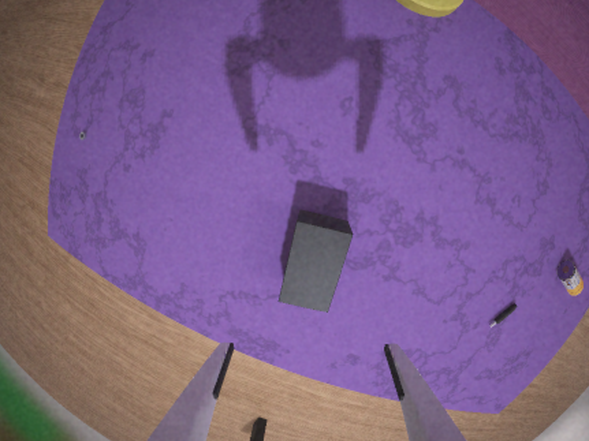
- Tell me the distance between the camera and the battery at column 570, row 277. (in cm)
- 21.5 cm
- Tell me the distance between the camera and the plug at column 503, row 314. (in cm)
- 26.4 cm
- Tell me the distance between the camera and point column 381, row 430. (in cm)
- 147.6 cm
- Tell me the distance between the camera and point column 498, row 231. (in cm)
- 24.4 cm
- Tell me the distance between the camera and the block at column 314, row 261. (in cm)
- 22.7 cm
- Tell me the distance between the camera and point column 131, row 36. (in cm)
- 22.0 cm
